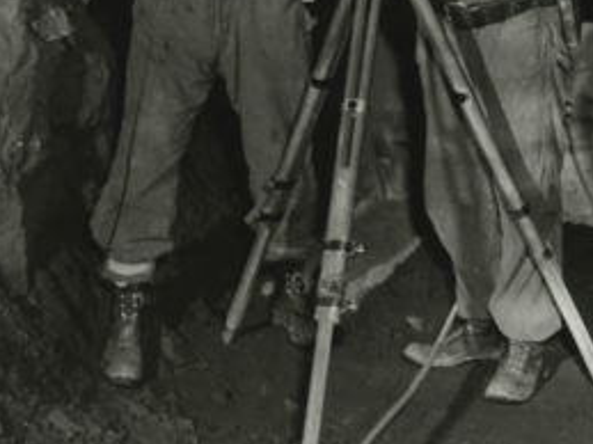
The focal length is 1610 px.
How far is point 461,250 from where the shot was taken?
5401 millimetres

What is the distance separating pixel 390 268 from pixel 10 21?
1.97 meters

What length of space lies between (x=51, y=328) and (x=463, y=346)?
141cm

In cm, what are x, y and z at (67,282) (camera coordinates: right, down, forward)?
(-79, 21, 560)

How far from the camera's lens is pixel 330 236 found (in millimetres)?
4550

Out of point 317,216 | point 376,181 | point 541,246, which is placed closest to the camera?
point 541,246

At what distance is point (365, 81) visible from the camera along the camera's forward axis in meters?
4.57

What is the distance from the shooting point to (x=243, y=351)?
5672 mm

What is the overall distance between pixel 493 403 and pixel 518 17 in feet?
4.30

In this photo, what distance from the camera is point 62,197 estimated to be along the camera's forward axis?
5700mm

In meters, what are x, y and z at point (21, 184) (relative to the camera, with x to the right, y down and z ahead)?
(-0.91, -0.13, 5.42)

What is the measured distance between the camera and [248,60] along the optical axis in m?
5.21

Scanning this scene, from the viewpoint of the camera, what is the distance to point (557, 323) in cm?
529

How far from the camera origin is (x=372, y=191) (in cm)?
702

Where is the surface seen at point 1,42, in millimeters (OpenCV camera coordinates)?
(-952, -581, 5228)

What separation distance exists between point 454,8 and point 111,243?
4.55 ft

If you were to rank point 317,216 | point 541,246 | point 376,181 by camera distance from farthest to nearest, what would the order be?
point 376,181, point 317,216, point 541,246

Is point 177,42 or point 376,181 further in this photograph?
point 376,181

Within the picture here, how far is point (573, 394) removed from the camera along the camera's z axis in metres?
5.43

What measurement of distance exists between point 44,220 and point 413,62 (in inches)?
86.1

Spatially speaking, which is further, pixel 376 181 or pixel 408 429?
pixel 376 181

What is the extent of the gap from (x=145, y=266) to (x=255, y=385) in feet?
1.87
